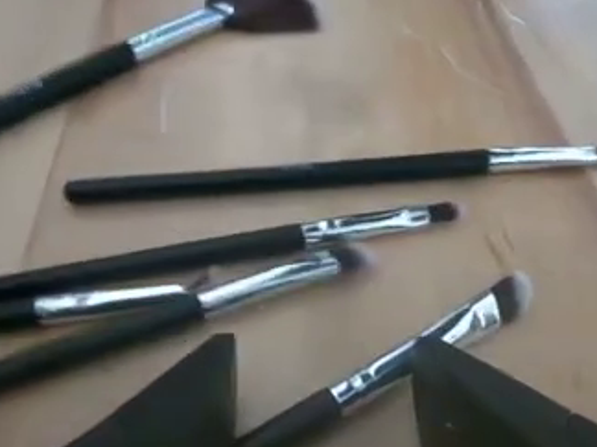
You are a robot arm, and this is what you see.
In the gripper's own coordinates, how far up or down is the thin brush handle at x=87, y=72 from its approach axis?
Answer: 46 mm up.
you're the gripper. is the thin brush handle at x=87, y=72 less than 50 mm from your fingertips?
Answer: Nope.
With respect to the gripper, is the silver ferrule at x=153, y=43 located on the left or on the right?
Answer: left
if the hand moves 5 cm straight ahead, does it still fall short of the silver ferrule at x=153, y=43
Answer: Yep.
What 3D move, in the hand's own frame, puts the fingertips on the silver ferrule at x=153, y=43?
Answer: 48 mm left, then 54 mm up, then 99 mm forward.
